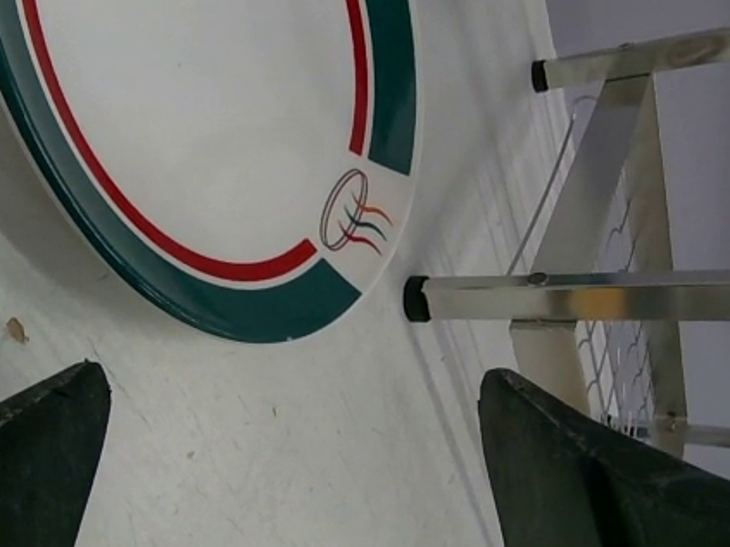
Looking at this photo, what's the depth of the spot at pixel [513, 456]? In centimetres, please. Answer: About 12.3 centimetres
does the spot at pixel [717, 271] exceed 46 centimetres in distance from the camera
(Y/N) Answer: N
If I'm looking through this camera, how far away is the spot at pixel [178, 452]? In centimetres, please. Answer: About 20.3 centimetres
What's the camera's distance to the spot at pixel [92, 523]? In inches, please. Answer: About 6.9 inches
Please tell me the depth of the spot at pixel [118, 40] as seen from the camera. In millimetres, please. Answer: About 185 millimetres
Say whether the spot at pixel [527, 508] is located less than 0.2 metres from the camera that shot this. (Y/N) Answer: Y
